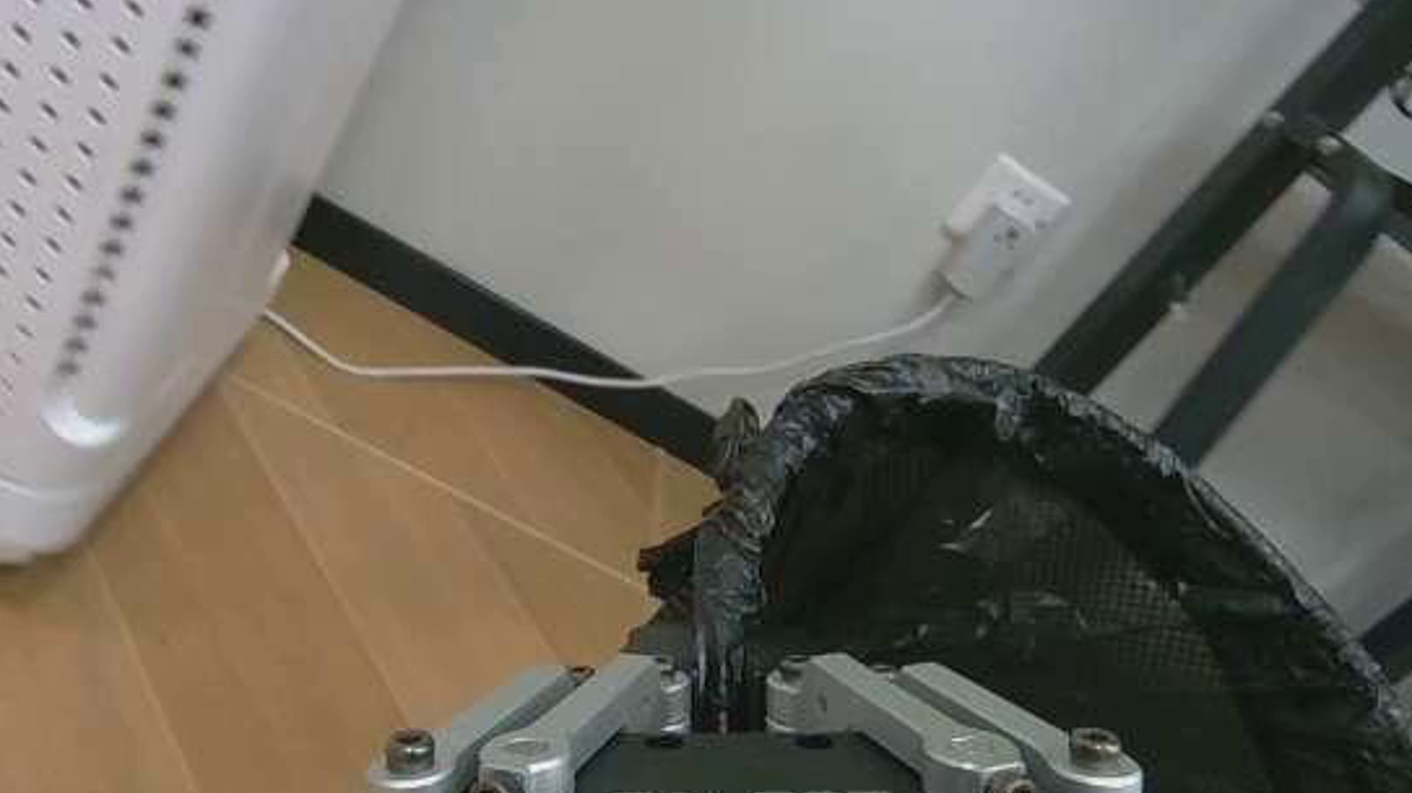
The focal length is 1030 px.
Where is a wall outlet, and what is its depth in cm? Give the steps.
Location: (1005, 219)
Edges: (951, 284), (1036, 178)
Size in pixels = √((1036 − 951)² + (284 − 178)²) = 136 px
Actual size ≈ 12.0 cm
Depth = focal length × actual size ÷ size in pixels = 1030 × 12.0 ÷ 136 = 90.9 cm
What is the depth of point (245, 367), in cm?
80.6
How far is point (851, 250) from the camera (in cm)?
96.7
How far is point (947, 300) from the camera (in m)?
0.982
